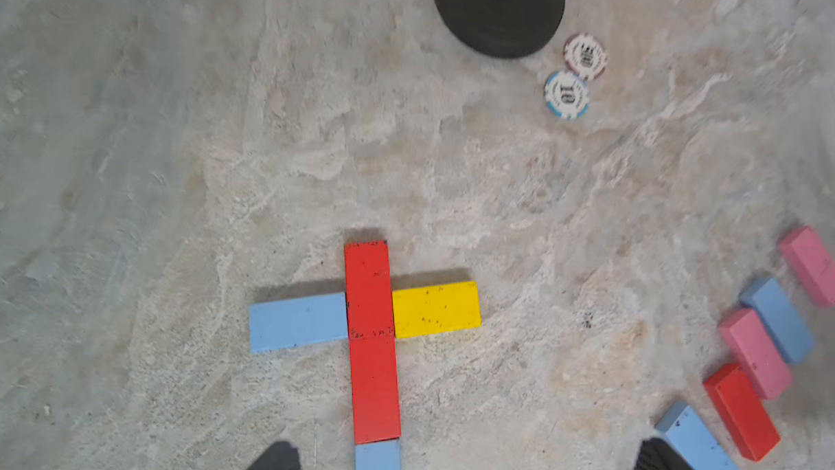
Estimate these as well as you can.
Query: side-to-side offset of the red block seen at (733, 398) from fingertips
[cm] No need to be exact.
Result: 20 right
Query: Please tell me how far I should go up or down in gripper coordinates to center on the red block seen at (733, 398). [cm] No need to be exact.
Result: 19 down
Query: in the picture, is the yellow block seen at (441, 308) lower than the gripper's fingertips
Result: no
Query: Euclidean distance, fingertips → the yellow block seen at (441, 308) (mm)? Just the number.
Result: 216
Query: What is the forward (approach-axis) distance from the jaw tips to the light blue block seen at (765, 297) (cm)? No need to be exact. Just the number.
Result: 23
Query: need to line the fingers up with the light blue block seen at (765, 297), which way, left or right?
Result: right
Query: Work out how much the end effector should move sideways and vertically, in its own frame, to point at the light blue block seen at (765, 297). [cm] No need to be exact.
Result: 24 right, then 15 down
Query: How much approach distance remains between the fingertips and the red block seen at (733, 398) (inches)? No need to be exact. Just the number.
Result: 7
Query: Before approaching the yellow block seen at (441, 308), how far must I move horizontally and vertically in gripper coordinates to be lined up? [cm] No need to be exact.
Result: 2 left, then 12 down
